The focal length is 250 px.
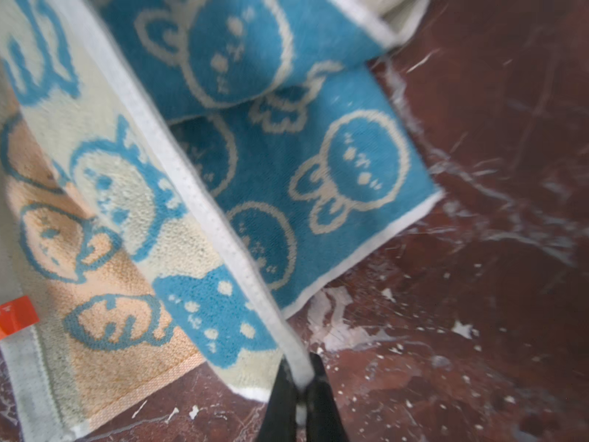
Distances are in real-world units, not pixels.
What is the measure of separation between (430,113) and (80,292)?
0.22 metres

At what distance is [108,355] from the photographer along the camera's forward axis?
0.480 ft

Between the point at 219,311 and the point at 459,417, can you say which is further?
the point at 459,417

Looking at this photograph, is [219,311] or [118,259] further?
[118,259]

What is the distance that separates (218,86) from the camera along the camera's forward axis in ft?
0.36

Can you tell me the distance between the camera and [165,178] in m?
0.09

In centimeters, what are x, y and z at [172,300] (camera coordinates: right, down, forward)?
(-5.3, 3.3, 11.0)

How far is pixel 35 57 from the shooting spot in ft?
0.29

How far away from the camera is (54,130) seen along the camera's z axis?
100mm

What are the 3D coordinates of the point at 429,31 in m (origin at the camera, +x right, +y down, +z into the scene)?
(0.076, -0.099, 0.139)

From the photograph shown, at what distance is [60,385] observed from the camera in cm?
14.6

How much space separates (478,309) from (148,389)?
0.669ft

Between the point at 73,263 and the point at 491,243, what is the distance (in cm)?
23.8

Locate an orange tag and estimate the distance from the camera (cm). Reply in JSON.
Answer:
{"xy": [9, 318], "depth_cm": 13.4}

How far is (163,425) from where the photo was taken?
162 mm

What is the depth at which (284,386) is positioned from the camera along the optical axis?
7.5 cm
